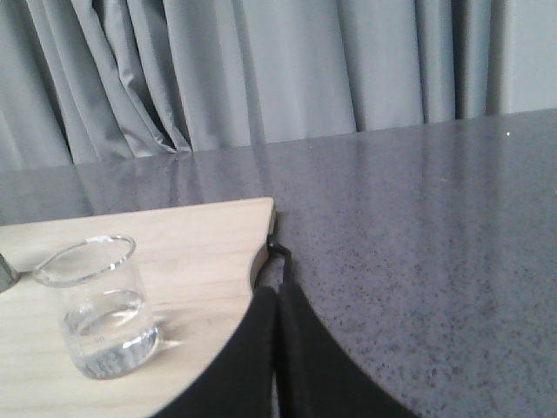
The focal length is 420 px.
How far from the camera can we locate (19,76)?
740 mm

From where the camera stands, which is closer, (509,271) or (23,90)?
(509,271)

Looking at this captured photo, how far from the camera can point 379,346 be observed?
0.780ft

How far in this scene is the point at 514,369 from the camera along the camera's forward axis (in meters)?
0.210

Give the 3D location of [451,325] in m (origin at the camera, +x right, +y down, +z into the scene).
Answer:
(0.097, 0.072, 0.246)

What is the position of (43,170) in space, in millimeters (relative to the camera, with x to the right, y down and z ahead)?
(-433, -54, 784)

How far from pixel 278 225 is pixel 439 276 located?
16.3 centimetres

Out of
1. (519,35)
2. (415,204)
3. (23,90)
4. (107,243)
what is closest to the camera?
(107,243)

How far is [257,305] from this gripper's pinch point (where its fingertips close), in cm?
2.0

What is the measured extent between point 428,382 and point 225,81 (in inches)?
24.78

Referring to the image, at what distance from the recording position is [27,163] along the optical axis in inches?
31.77

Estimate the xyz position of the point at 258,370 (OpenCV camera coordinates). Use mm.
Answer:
(-4, 30, 75)

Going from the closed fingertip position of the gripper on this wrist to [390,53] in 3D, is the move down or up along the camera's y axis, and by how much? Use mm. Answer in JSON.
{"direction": "up", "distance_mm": 264}

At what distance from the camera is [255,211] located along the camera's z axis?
40.2cm

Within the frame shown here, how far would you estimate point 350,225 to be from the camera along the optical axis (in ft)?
1.265

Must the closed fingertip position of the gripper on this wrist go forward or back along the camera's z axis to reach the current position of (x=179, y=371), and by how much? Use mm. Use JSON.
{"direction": "forward", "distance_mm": 98}

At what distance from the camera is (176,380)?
209mm

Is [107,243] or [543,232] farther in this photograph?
[543,232]

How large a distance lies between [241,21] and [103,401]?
644 millimetres

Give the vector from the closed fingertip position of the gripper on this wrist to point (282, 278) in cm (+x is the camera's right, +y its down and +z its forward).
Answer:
(0.0, 2.7, 20.1)

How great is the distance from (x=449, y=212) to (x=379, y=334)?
179 mm

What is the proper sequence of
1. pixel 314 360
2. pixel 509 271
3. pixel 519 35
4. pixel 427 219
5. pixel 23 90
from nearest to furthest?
pixel 314 360
pixel 509 271
pixel 427 219
pixel 519 35
pixel 23 90

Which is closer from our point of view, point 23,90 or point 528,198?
point 528,198

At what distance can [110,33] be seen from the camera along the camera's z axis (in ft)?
2.246

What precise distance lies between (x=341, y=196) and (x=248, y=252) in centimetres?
16.8

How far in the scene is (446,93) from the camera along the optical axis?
69.7 cm
